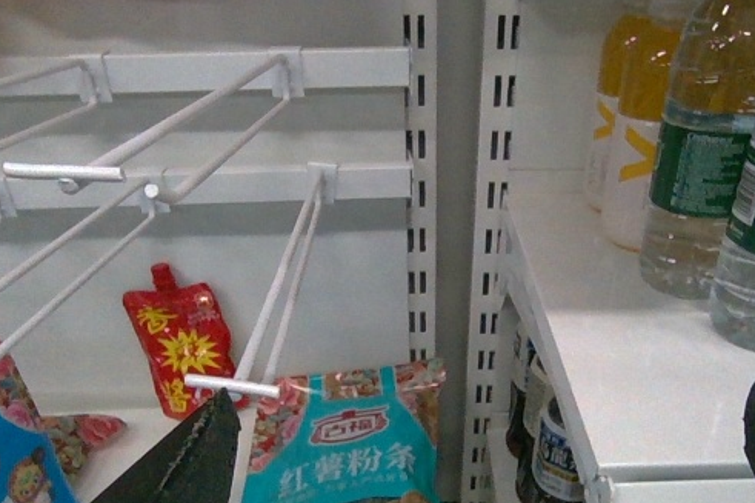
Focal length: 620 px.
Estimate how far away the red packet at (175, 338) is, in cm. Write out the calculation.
Real span ≈ 8.5 cm
Opposite edges: (145, 350), (223, 321)
Apparent span = √((223 - 145)² + (350 - 321)²) = 83 px
Depth = focal length × real span / apparent span = 620 × 8.5 / 83 = 63.5 cm
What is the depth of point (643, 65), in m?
0.42
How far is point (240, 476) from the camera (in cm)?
59.1
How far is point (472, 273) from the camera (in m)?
0.63
